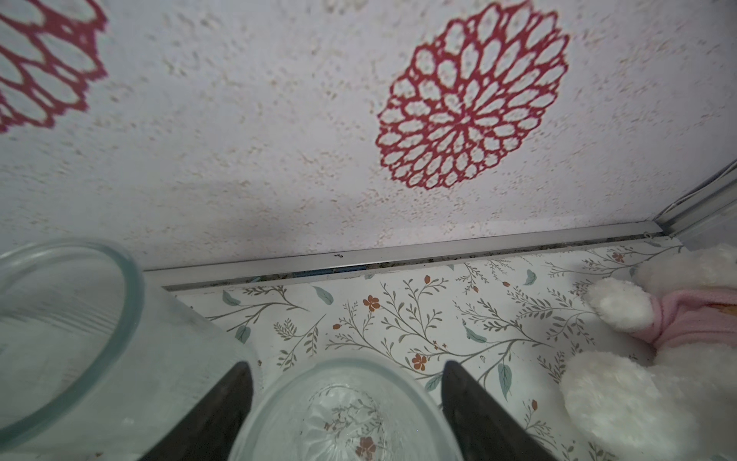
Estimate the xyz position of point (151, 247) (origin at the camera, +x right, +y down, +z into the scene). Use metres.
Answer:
(-0.226, 0.021, 0.293)

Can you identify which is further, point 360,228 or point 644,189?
point 644,189

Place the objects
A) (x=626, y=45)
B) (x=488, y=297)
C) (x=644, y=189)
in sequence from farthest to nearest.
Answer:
1. (x=644, y=189)
2. (x=488, y=297)
3. (x=626, y=45)

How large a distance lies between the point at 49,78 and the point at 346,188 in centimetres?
22.3

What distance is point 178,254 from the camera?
309 millimetres

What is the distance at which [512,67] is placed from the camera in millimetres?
207

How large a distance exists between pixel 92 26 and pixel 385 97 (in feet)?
0.61

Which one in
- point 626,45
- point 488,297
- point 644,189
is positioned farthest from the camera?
point 644,189

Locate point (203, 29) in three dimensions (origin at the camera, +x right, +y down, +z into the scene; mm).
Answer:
(-88, -112, 155)

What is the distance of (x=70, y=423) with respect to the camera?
82mm

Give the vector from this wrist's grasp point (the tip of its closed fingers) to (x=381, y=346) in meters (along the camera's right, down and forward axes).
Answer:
(0.033, 0.067, 0.179)

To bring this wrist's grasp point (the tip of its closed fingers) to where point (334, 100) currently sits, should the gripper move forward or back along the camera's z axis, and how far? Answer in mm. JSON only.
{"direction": "forward", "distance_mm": 109}

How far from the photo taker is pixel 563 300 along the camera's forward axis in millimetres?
319

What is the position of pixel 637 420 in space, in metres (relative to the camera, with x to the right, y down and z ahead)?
(0.215, 0.134, 0.193)

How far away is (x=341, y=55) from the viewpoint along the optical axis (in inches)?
7.08

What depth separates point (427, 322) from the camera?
291 millimetres

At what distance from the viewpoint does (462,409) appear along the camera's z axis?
0.08 metres

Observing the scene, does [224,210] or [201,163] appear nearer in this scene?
[201,163]

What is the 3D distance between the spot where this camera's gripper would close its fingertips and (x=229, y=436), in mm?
42

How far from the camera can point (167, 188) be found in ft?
0.78

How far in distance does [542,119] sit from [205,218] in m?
0.35

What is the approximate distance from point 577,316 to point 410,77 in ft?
1.08

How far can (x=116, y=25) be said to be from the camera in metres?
0.15

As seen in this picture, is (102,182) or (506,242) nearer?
(102,182)

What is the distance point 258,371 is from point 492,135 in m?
0.32

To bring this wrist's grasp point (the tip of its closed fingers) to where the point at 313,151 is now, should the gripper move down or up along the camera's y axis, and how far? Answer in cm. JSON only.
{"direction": "up", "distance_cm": 11.7}

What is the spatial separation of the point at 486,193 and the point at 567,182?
10.9cm
